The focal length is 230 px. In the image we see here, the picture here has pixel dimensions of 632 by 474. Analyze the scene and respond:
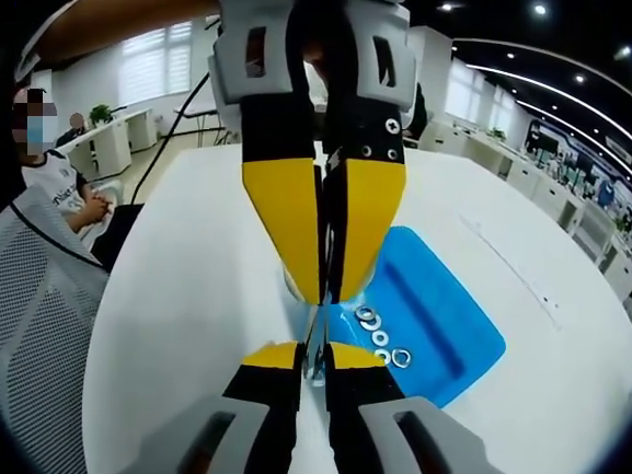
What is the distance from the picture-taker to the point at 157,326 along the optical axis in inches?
6.53

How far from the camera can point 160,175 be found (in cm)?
215.9

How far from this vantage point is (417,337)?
7.31 inches

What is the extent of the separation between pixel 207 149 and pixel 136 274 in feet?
1.567

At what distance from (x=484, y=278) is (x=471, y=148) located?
2.913m

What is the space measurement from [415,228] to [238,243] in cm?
25.9

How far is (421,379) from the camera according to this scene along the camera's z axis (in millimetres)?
151

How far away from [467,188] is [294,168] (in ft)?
2.081

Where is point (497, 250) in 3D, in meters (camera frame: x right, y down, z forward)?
(0.319, 0.022, 0.314)

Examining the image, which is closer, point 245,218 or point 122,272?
point 122,272

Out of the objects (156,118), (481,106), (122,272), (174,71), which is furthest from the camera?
(481,106)

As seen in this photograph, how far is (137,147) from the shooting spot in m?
2.889

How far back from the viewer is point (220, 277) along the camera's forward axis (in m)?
0.226

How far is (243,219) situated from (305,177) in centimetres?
26.8

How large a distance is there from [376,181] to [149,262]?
0.901 feet

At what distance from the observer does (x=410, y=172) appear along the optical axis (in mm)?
546

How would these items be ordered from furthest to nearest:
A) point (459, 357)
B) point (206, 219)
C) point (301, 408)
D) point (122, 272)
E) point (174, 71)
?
point (174, 71) → point (206, 219) → point (122, 272) → point (459, 357) → point (301, 408)

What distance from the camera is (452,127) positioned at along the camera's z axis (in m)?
2.519

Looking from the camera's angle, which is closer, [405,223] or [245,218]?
[245,218]

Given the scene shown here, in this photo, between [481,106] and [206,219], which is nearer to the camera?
[206,219]

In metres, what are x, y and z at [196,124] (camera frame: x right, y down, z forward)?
(-2.204, -2.089, 3.507)

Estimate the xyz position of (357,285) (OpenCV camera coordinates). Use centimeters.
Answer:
(1.4, 1.6, 7.5)

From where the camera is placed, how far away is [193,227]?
289 mm
